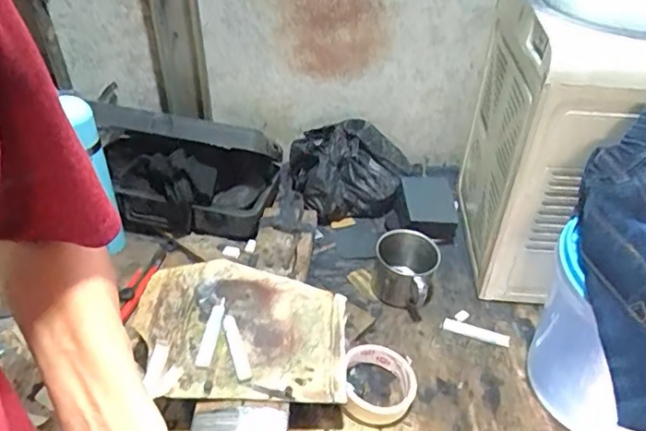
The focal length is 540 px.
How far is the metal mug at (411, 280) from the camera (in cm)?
73.8
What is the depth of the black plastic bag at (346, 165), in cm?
88.6
